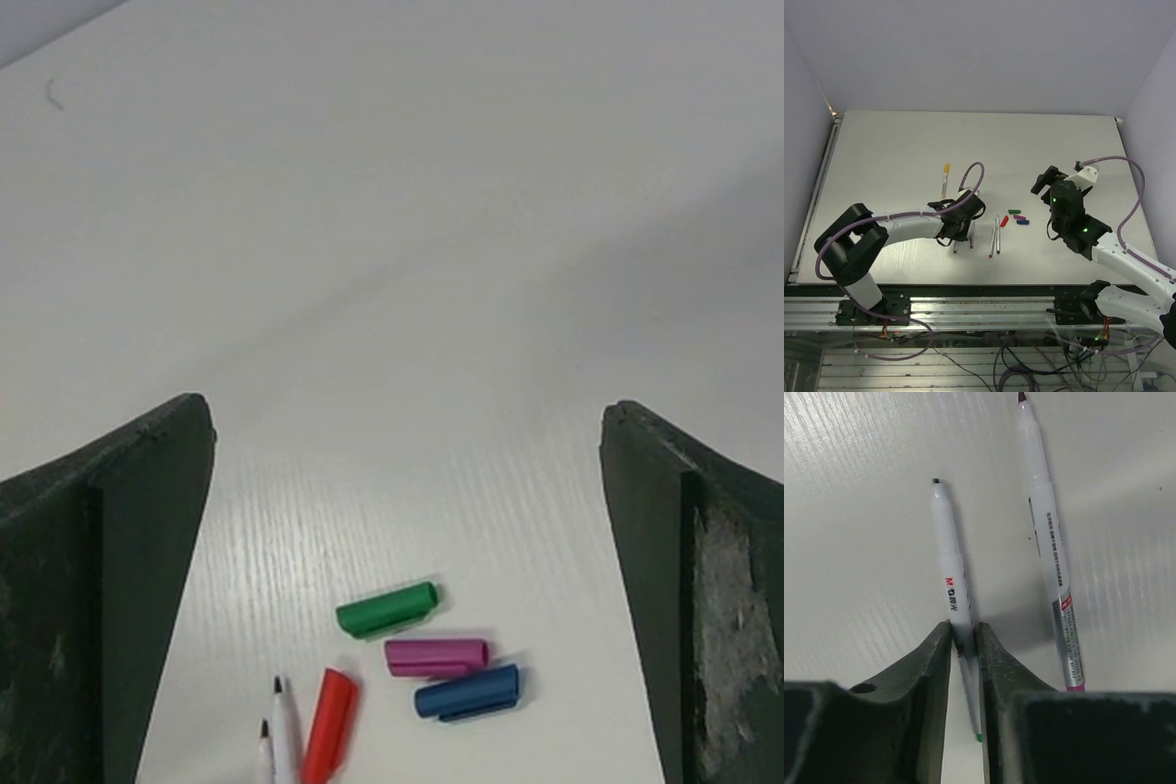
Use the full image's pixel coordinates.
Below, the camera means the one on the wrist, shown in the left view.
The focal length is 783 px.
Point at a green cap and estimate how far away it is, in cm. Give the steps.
Pixel: (389, 607)
Edge pixels: (340, 627), (439, 595)
Size in pixels = √((439 - 340)² + (627 - 595)²) = 104 px
Actual size ≈ 4.3 cm
Distance = focal length × actual size / size in pixels = 783 × 4.3 / 104 = 32.4 cm
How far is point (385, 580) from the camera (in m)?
0.328
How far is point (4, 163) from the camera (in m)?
0.532
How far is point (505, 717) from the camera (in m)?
0.292
